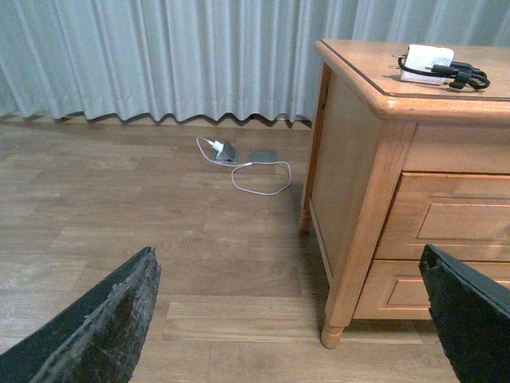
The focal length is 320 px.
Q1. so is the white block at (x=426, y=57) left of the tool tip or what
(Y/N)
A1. N.

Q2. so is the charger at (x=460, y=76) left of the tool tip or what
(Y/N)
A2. N.

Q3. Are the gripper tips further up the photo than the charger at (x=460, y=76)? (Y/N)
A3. N.

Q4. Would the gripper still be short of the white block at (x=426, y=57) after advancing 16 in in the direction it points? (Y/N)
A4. N.

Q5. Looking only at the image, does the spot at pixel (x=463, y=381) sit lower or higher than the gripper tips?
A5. In the image, the spot at pixel (x=463, y=381) appears lower than the gripper tips.

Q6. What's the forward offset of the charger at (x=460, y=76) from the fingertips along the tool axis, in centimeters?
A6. About 27.7 cm, forward only.

